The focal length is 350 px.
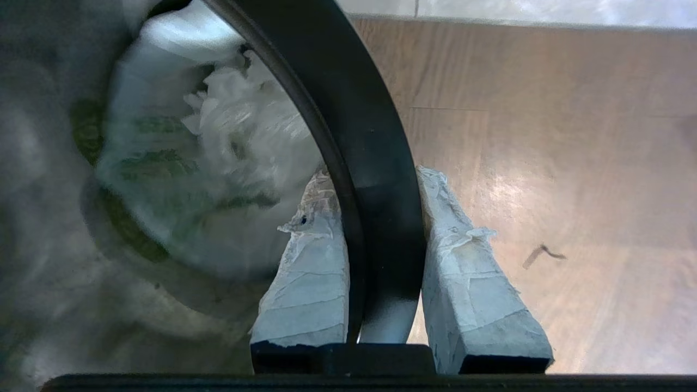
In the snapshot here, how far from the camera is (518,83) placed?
559 mm

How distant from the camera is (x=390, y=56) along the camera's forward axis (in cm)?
54.9

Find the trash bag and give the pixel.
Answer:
[218, 141]

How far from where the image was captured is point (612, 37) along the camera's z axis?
54.4cm

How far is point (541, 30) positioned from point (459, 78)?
14.3 centimetres

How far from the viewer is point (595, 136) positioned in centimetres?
57.9

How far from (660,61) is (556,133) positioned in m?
0.19

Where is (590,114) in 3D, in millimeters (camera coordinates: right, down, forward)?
(395, -136, 570)

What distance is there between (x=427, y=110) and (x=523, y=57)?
0.17 metres

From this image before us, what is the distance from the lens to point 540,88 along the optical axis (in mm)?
561

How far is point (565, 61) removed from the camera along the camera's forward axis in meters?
0.55

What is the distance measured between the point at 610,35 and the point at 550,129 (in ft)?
0.54

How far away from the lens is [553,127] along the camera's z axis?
575 millimetres

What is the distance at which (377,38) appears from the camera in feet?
1.78

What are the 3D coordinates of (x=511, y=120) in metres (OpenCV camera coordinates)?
(0.265, -0.125, 0.572)
